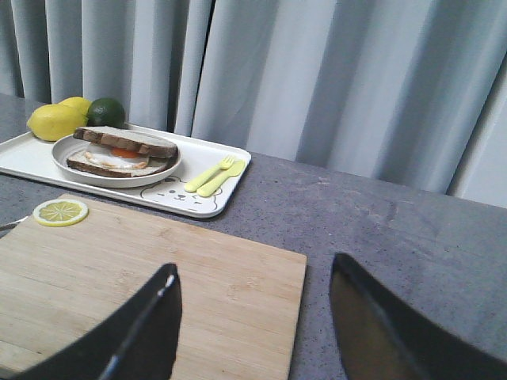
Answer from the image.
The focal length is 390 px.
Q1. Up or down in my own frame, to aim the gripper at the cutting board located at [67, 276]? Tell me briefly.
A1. Move down.

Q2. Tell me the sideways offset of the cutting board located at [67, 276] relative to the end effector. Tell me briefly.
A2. Probably 183 millimeters left.

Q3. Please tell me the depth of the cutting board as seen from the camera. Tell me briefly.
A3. Depth: 383 millimeters.

